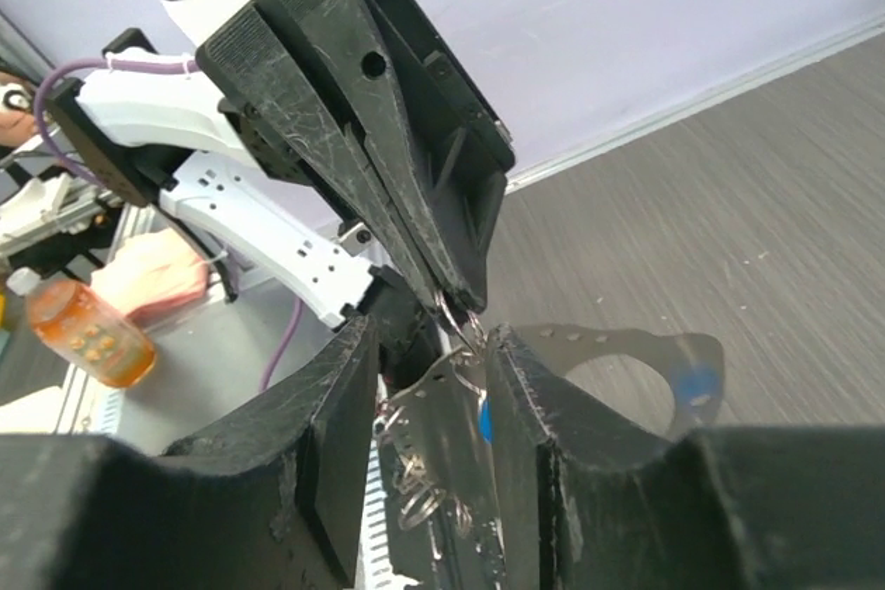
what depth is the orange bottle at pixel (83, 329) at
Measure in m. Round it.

0.76 metres

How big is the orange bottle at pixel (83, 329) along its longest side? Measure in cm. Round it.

20 centimetres

